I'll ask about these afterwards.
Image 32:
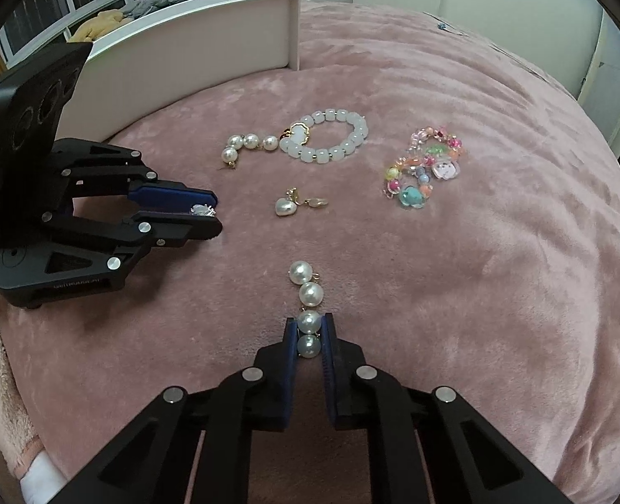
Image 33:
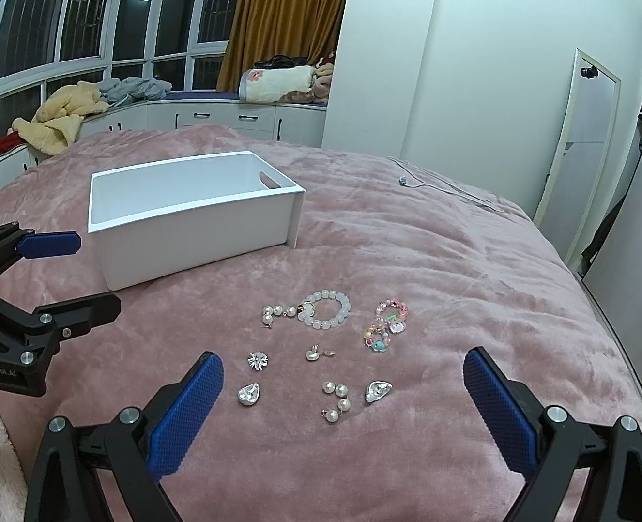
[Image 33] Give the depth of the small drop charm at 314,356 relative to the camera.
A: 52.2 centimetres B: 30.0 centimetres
B
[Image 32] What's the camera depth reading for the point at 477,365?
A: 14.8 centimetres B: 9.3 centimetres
B
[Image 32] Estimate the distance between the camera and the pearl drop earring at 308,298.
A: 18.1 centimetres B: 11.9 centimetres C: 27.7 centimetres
B
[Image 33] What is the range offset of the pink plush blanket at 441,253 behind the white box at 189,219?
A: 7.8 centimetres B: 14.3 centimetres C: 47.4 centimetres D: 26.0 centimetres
B
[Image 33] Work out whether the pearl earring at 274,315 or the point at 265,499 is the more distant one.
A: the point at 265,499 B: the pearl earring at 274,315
B
